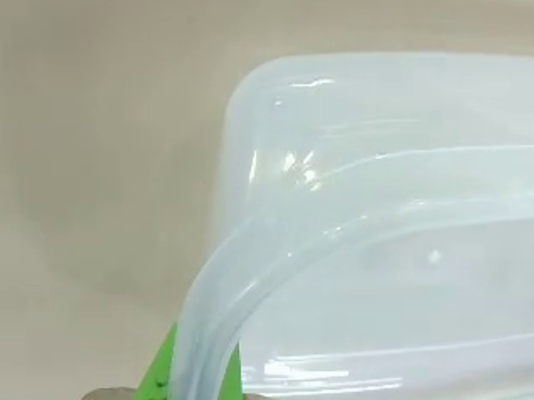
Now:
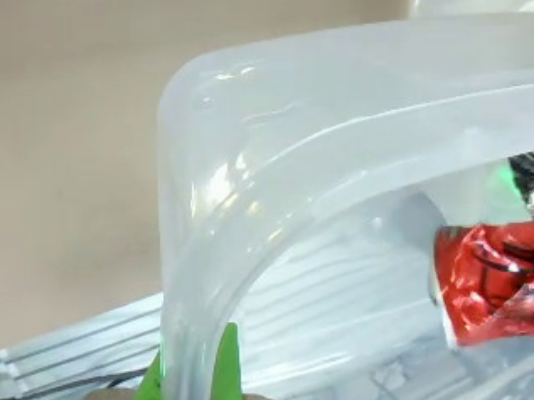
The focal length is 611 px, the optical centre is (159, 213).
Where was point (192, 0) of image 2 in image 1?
out of view
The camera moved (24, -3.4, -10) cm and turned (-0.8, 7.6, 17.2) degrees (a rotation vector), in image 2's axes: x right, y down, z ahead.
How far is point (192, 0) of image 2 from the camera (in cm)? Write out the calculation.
Match in image 1: out of view, so can't triangulate
Depth by eye ~ 32.5 cm
